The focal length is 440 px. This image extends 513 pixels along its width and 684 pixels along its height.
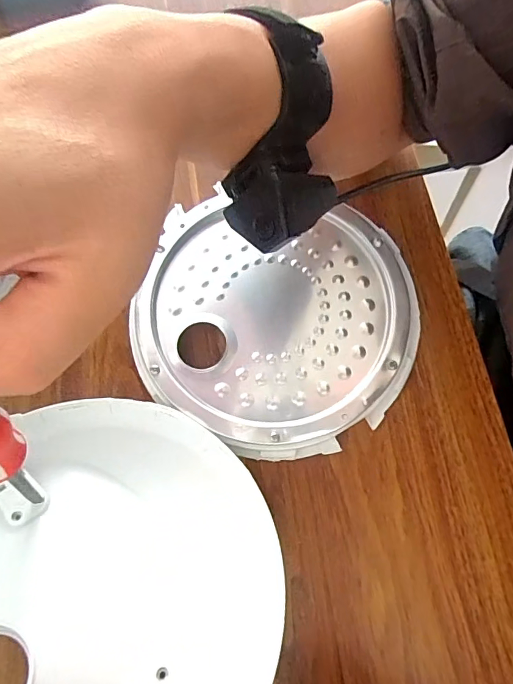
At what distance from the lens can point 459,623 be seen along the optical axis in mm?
264

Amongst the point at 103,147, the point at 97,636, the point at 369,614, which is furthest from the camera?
the point at 369,614

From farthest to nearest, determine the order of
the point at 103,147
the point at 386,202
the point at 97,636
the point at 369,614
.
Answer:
the point at 386,202 → the point at 369,614 → the point at 97,636 → the point at 103,147

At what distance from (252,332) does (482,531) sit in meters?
0.191

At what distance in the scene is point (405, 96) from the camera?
272 millimetres

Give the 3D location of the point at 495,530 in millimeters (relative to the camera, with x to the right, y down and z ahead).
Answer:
(148, 117, 277)

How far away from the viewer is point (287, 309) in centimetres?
31.0

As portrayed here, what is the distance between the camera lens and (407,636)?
0.858 feet

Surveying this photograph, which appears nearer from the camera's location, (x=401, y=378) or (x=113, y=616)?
(x=113, y=616)

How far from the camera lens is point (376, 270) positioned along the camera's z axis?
312mm

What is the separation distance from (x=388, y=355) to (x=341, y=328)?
0.114ft

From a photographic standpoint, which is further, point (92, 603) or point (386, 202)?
point (386, 202)

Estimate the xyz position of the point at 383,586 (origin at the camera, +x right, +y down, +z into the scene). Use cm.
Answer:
(7.7, 14.9, 27.1)

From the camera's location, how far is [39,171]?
0.106 metres

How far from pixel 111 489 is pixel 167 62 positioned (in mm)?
239

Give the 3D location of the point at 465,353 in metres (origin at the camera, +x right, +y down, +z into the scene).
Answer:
(0.145, 0.008, 0.310)

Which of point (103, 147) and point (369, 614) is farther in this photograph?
point (369, 614)

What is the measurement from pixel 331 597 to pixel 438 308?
203mm

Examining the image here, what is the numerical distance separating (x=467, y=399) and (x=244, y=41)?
24.9cm

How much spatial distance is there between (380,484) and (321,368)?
0.273 ft

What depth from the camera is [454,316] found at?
0.316m

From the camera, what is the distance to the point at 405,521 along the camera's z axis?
0.280 m

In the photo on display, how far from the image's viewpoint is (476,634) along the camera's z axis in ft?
0.859
